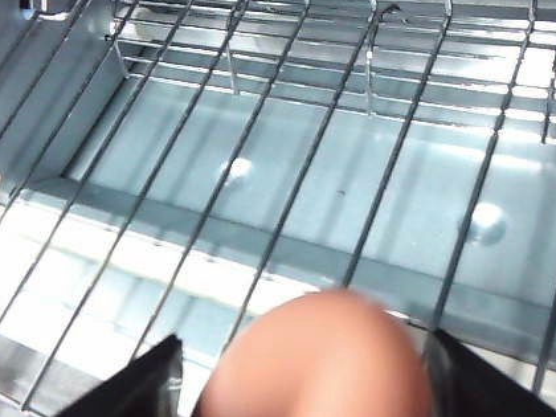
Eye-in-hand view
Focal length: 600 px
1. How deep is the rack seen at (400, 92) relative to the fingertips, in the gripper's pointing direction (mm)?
Around 135 millimeters forward.
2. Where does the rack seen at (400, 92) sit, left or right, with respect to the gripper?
Right, no doubt.
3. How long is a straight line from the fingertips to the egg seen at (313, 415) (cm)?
My estimate: 2.8 centimeters.
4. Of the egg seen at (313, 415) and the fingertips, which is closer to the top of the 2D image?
The fingertips are closer to the top edge than the egg seen at (313, 415).
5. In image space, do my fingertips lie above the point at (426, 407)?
Yes.
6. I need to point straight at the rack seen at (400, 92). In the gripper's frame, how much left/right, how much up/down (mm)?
Move the gripper 38 millimeters right and 29 millimeters up.
